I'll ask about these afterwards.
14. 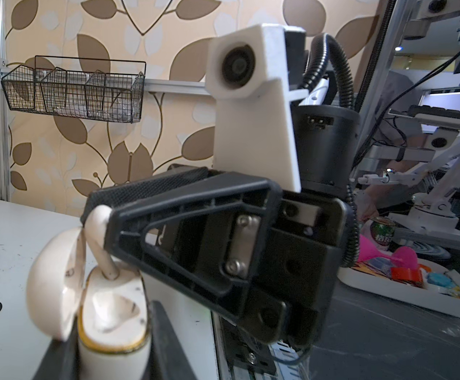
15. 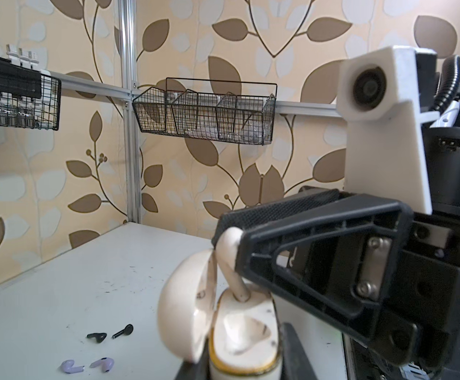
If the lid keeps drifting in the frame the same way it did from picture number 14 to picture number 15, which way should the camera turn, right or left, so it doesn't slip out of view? right
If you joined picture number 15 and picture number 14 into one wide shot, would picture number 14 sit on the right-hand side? yes
